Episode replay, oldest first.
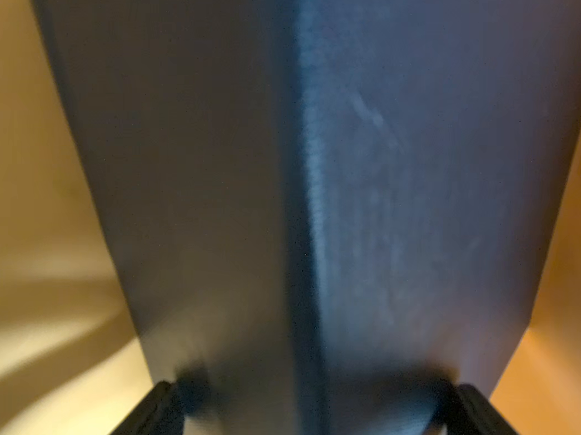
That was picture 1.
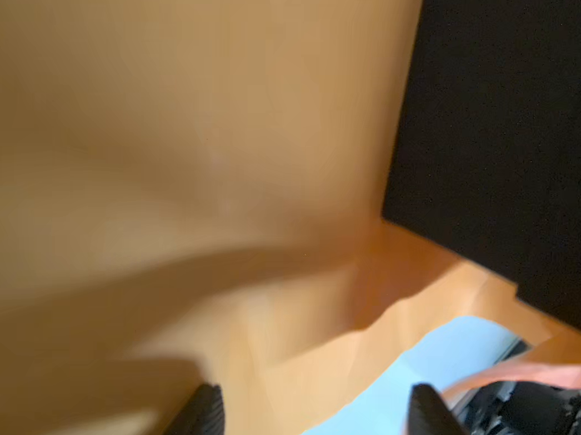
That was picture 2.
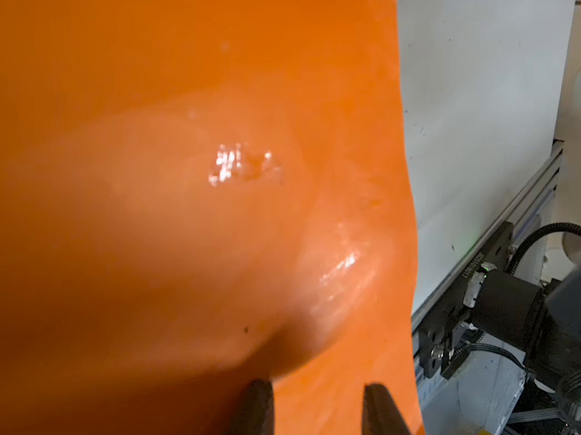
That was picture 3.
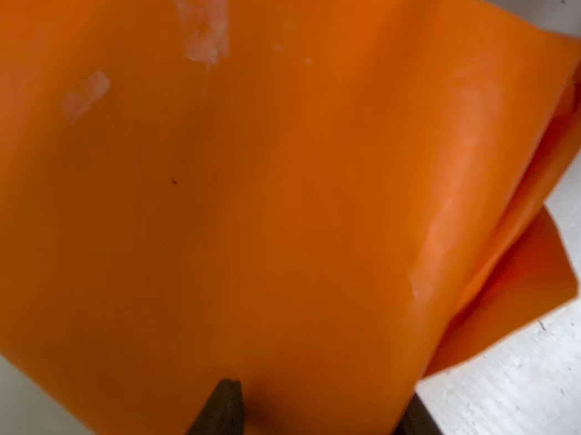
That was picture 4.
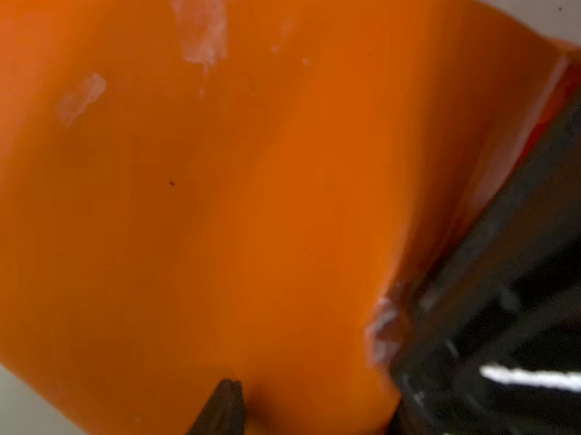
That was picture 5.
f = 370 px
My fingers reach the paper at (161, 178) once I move 4.3 cm left, 4.5 cm up and 3.4 cm forward.
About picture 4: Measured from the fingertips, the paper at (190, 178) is 7.0 cm away.
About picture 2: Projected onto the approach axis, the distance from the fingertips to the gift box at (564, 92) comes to 3.1 cm.
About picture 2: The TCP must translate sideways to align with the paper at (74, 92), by 3.7 cm left.
